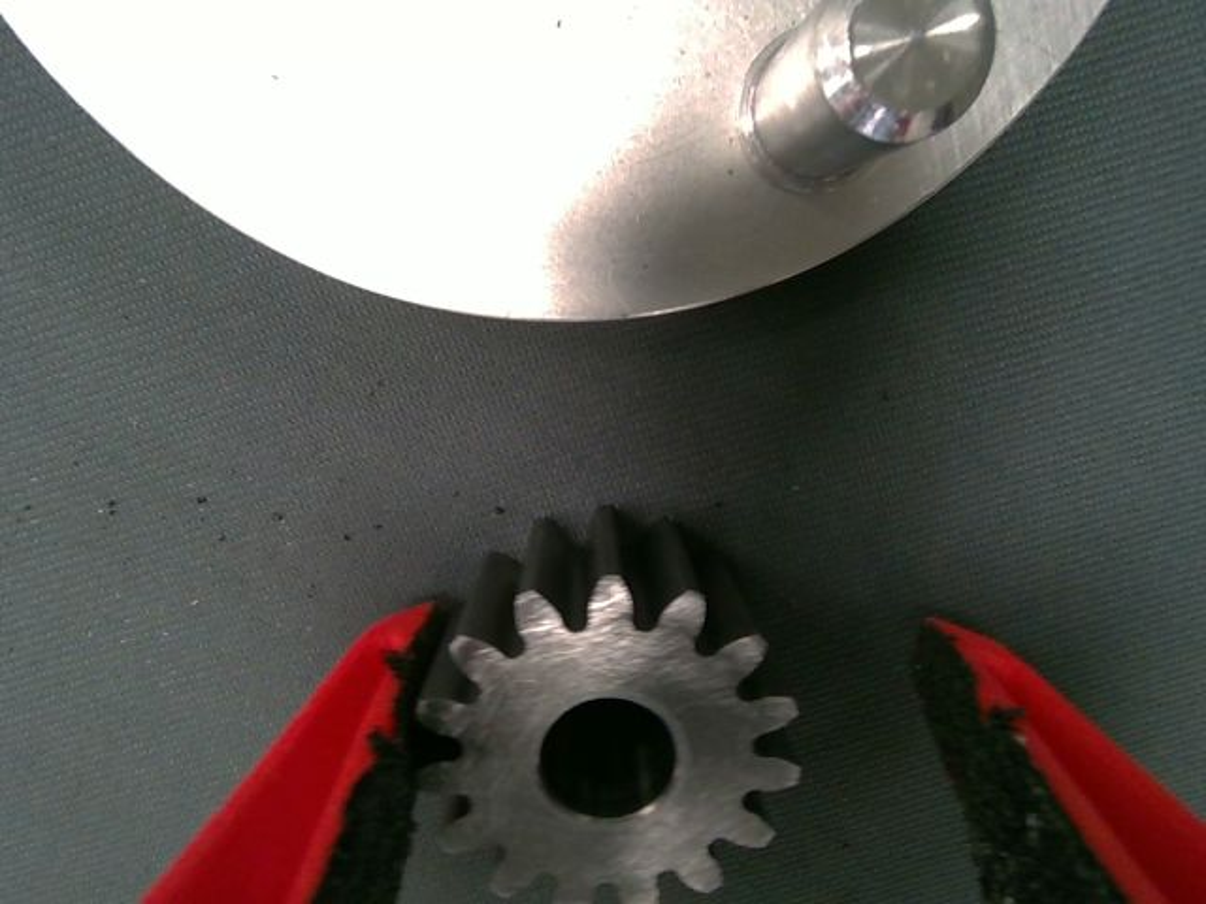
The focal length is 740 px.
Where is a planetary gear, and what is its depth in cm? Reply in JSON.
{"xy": [603, 742], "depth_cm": 8.6}
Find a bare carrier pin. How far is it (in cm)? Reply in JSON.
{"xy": [871, 81], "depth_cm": 5.7}
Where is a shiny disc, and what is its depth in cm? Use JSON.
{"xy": [470, 153], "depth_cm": 8.0}
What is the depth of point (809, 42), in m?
0.060
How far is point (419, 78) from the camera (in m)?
0.078
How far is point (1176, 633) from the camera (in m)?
0.106
